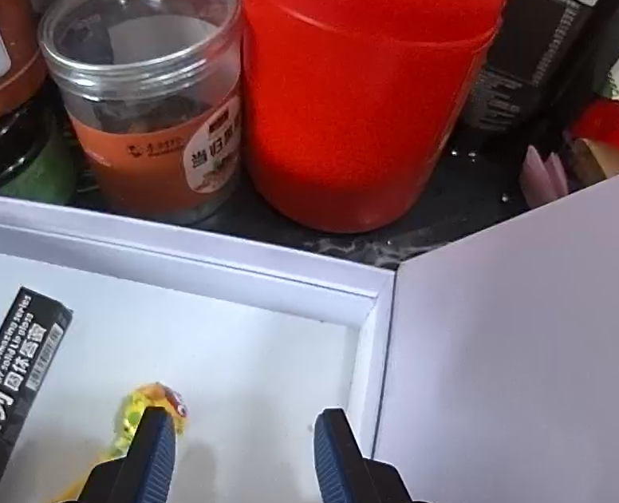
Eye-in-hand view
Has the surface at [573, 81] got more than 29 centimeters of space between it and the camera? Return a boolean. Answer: False
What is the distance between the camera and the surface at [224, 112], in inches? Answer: 8.1 inches.
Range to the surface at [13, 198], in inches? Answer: 8.0 inches.
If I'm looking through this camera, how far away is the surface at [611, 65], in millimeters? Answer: 206 millimeters.
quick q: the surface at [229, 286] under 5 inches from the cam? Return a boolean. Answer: False
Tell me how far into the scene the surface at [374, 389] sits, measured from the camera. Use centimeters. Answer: 16.8 centimeters.
